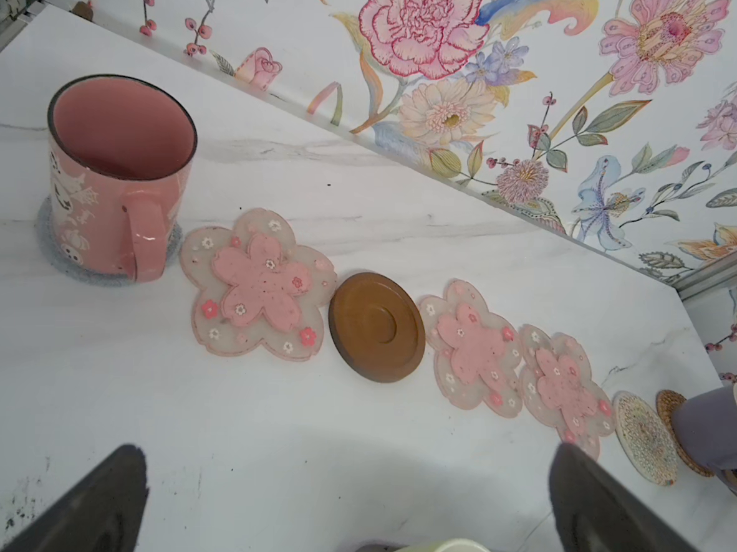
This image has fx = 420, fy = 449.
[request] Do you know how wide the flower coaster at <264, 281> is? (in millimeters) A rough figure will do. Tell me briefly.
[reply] Looks like 143 millimeters.
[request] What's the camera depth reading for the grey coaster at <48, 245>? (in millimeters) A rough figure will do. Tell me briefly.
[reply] About 331 millimeters from the camera.
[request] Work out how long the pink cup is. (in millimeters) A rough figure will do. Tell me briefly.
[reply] Best guess, 136 millimeters.
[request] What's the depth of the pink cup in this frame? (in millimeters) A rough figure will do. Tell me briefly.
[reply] The camera is 313 millimeters from the pink cup.
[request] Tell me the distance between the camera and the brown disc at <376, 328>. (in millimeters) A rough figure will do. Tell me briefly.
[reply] It's roughly 432 millimeters from the lens.
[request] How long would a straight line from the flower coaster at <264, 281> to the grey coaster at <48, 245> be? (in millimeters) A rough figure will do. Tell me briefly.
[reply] Close to 176 millimeters.
